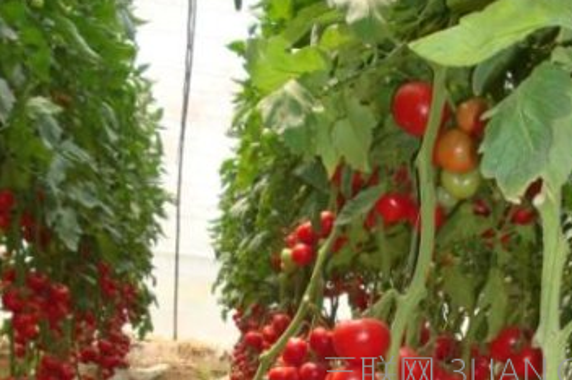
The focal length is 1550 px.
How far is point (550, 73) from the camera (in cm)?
144.0
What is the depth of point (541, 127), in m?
1.412
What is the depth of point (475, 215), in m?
2.355
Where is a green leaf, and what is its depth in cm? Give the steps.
Pixel: (525, 130)
Edges: (499, 187), (554, 65)
Apparent span = √((554 - 499)² + (187 - 65)²) = 134 px
True span ≈ 12.3 cm
Depth = focal length × true span / apparent span = 1550 × 12.3 / 134 = 142.3 cm
